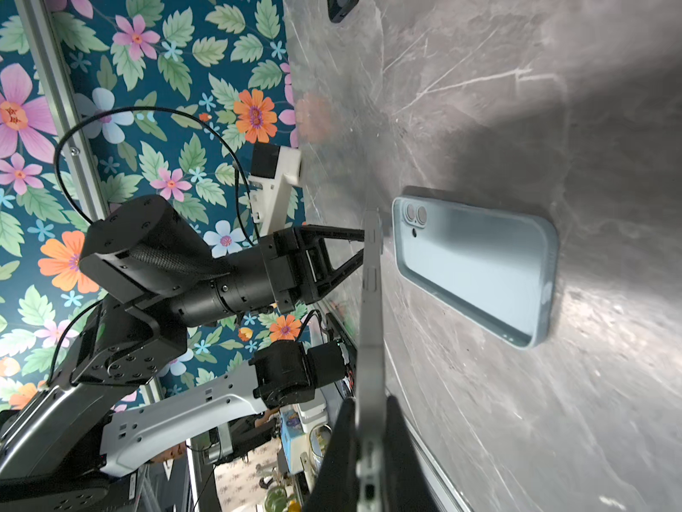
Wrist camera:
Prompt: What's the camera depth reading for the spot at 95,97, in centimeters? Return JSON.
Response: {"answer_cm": 57.9}

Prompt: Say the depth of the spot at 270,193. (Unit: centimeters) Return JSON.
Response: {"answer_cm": 27.6}

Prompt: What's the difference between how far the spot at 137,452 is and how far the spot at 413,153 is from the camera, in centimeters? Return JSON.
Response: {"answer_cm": 15.1}

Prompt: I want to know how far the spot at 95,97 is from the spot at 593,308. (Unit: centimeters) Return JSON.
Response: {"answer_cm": 79.7}

